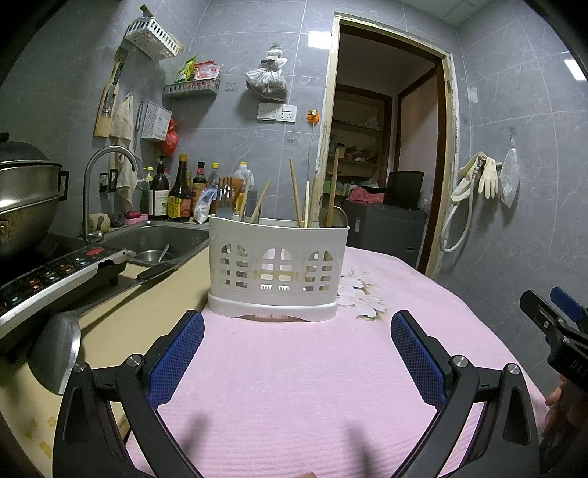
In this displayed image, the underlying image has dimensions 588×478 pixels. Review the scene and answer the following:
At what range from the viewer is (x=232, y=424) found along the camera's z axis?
0.128 meters

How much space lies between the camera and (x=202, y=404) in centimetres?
14.1

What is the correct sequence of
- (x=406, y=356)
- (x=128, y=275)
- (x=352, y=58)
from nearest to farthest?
(x=406, y=356)
(x=128, y=275)
(x=352, y=58)

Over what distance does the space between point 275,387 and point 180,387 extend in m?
0.087

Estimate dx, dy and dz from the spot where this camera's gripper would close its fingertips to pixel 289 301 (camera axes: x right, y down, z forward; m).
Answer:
(-0.008, 0.034, 0.156)

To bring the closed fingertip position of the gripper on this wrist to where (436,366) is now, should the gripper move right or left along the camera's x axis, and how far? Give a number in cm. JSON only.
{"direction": "right", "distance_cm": 5.3}

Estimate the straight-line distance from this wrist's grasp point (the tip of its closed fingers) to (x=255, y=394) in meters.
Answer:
0.105

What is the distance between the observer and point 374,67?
1674 millimetres

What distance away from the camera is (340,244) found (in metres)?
0.289

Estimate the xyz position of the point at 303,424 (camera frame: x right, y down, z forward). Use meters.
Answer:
(0.006, 0.140, 0.139)

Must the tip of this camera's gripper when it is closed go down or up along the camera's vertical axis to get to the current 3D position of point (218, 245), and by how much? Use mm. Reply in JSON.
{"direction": "up", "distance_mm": 38}

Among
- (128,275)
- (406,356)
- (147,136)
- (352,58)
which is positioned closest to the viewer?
(406,356)

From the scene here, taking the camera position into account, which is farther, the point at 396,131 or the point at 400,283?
the point at 396,131

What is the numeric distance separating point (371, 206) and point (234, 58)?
3.869ft

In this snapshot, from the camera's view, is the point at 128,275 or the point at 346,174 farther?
the point at 346,174

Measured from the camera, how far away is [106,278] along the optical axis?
9.53 inches

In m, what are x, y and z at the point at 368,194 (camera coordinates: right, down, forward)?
(0.684, -0.497, 1.989)

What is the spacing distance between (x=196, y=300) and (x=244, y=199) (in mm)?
602

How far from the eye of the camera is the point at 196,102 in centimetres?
84.5

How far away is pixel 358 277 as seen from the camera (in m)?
0.477

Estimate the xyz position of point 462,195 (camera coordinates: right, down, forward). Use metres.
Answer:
(0.818, -0.259, 0.861)

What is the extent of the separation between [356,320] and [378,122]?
7.906 feet

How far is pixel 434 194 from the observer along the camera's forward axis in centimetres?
109.4

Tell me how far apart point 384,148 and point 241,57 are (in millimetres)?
1723

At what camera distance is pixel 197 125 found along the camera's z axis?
2.888ft

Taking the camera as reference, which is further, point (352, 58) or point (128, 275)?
point (352, 58)

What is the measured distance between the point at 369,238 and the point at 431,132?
38.34 inches
